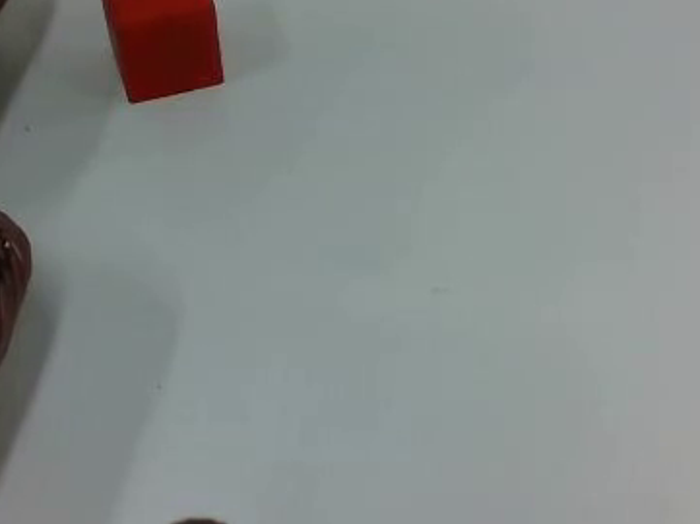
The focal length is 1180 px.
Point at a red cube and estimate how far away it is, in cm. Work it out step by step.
Location: (159, 22)
Endpoints: (109, 35), (215, 12)
Size in the image = √((215 - 109)² + (35 - 12)²) = 108 px
Physical size ≈ 5.1 cm
Distance = focal length · physical size / size in the image = 1180 · 5.1 / 108 = 55.7 cm
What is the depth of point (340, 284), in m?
0.500
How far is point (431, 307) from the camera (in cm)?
48.8
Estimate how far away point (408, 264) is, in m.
0.505
